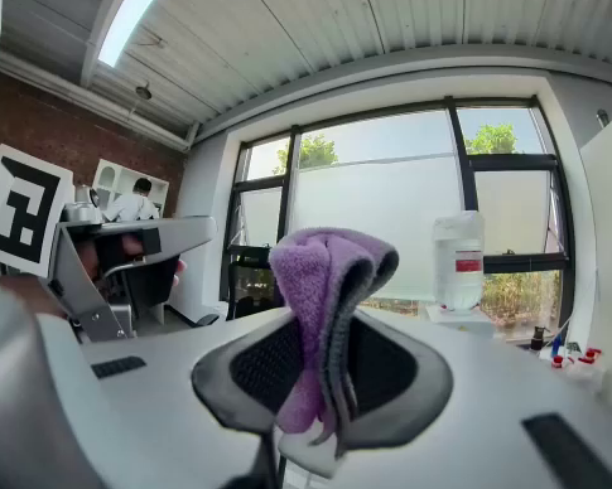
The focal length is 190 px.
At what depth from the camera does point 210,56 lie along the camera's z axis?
119.4 cm

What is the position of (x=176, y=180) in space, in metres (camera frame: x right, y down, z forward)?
(-2.124, -0.958, 2.658)

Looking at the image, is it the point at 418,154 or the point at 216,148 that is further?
the point at 216,148

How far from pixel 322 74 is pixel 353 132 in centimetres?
65.5

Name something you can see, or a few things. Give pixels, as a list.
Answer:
- purple cloth (321,300)

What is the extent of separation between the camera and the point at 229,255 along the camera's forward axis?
2400mm

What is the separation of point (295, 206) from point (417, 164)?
1.25 m

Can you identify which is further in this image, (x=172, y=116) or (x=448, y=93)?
(x=172, y=116)

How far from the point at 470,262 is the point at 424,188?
87.7 cm

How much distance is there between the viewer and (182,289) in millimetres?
2444

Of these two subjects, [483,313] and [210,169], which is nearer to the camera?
[483,313]

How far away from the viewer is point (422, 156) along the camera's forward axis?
1.30 meters

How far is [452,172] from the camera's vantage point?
117.7 centimetres

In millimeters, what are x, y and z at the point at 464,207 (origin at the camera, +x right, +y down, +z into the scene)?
(1128, -232, 1066)

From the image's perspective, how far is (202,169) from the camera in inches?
95.24

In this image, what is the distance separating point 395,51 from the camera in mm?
983

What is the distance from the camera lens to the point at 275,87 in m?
1.65

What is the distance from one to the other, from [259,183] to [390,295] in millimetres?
1866
